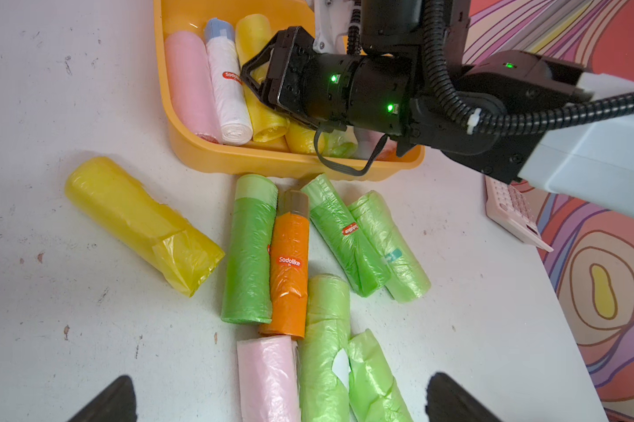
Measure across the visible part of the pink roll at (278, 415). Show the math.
Real size ≈ 4.8 cm
Opposite edges: (242, 419), (299, 414)
Size in the image = sqrt((299 - 242)^2 + (419 - 414)^2) = 57 px
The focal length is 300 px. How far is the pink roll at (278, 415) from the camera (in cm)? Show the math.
Depth = focal length * real size / size in the image = 300 * 4.8 / 57 = 25.3 cm
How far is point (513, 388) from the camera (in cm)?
42.7
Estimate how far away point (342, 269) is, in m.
0.372
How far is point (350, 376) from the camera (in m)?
0.293
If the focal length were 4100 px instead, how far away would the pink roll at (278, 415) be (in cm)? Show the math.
Depth = focal length * real size / size in the image = 4100 * 4.8 / 57 = 345.3 cm
